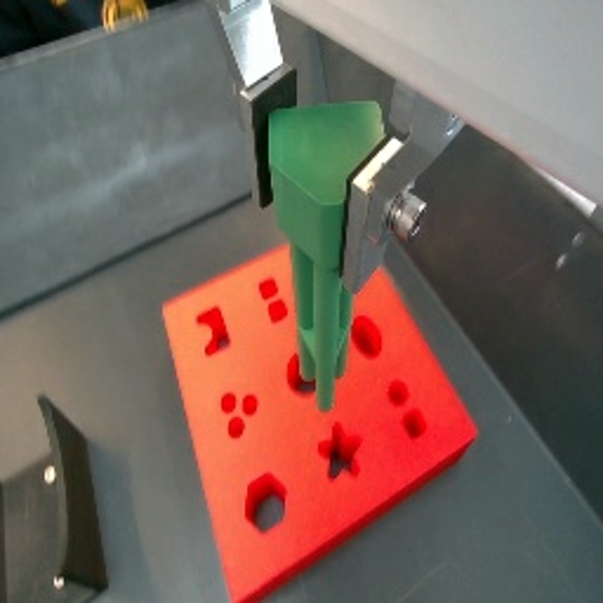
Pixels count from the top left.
In the actual world, the spot at (559,444) is how far from the spot at (76,356) (millimetres)? -> About 516 mm apart.
Find the distance between the spot at (559,444) and the camera. In millimetres, please. -> Depth: 349 mm.
From this vantage point, how far off is the spot at (340,582) (millimetres)? -> Roughly 315 mm.
Looking at this photo, is the spot at (422,425) or the spot at (375,217) farther from where the picture was taken? -> The spot at (422,425) is more distant.
So how far is the spot at (533,50) from the spot at (375,217) (millimetres)? -> The distance is about 56 mm.
